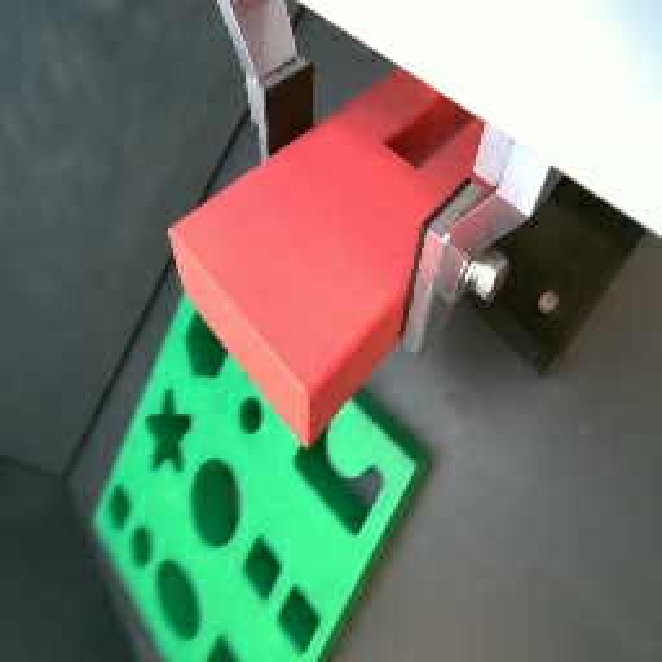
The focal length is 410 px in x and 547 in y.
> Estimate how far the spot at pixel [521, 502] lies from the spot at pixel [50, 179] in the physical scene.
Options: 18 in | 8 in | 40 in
18 in
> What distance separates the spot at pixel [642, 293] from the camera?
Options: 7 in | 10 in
10 in
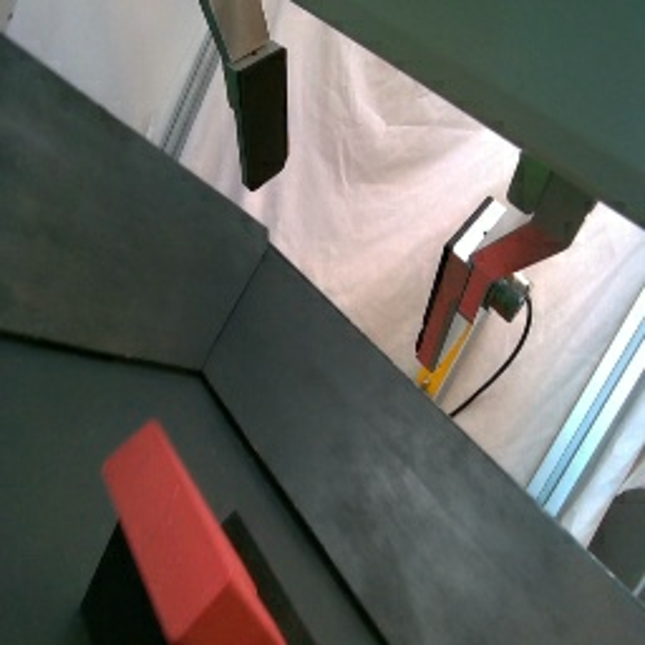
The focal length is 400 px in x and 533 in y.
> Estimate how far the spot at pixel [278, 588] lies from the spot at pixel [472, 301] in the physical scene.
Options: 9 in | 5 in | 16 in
9 in
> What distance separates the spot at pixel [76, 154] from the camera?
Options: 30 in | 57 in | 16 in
16 in
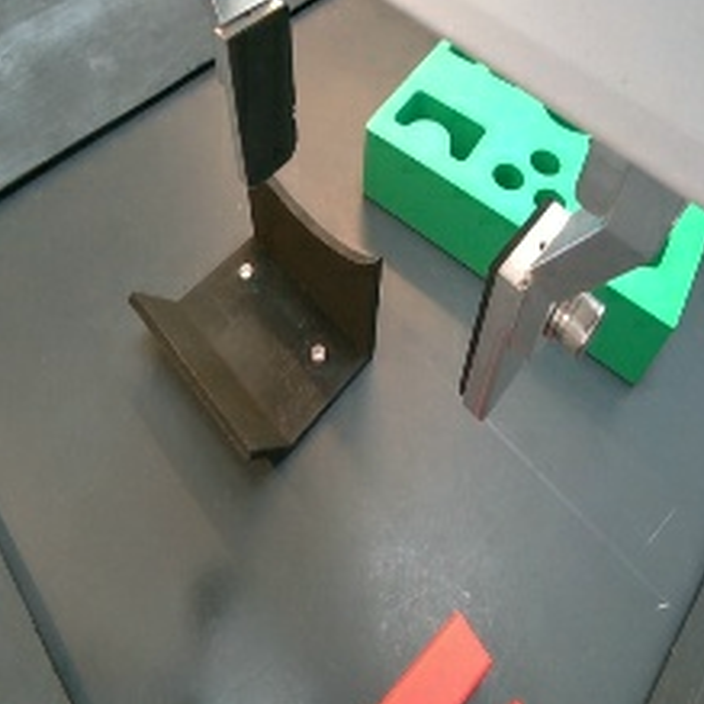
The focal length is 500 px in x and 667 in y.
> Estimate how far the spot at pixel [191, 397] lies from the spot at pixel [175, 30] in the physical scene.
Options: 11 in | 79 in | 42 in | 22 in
11 in
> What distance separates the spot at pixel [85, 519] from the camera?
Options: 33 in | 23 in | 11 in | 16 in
11 in
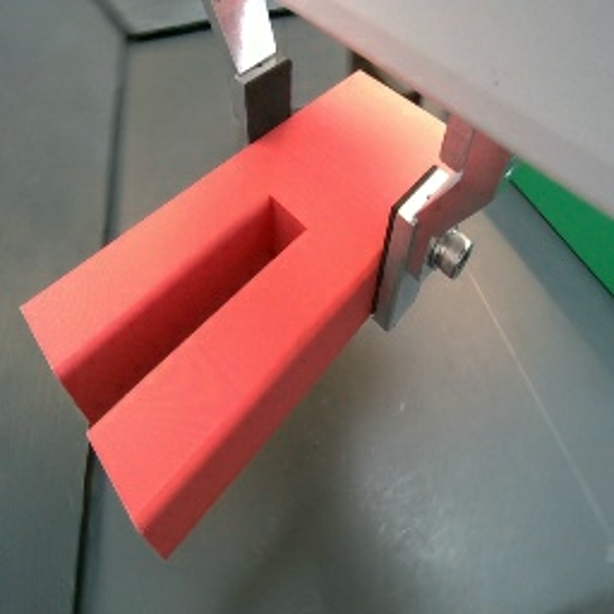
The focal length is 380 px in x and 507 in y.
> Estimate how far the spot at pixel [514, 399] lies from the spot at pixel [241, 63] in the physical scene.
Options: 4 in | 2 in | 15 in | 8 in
8 in
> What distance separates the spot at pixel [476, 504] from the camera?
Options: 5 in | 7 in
7 in
